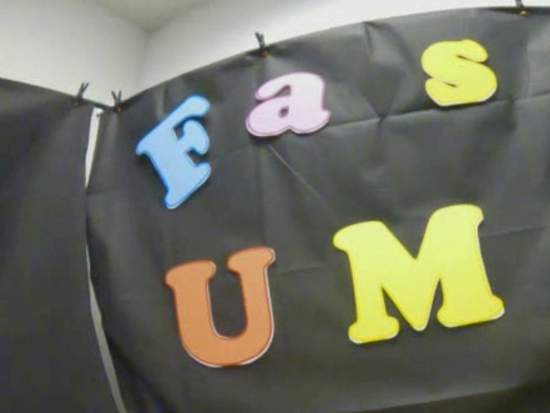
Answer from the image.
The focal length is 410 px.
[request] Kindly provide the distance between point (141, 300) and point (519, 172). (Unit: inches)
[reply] 33.2
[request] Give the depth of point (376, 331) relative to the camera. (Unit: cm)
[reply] 68.3
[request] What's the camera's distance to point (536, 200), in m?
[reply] 0.646
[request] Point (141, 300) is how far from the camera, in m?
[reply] 0.879
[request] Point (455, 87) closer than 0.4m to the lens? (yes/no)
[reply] No.
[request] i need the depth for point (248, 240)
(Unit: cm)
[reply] 84.1
